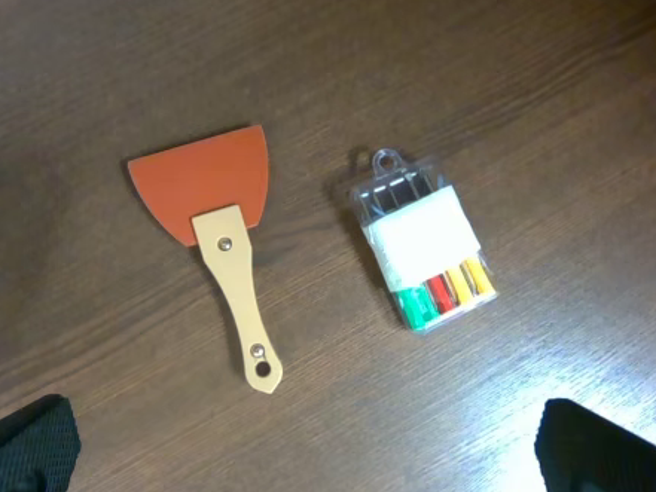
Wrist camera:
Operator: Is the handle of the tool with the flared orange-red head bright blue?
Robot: No, it's beige.
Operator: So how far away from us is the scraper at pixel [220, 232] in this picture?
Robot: About 33.1cm
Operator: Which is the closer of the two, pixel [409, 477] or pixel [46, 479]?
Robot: Pixel [46, 479]
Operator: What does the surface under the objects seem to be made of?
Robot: Dark brown wood.
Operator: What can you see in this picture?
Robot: A spatula-like tool with an orange-red head and beige handle lies on a dark wooden surface beside a small clear case holding green, red and yellow items, with my dark gripper tips at the lower corners.
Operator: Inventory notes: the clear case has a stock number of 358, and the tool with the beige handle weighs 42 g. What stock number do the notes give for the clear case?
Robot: The clear case's stock number is 358.
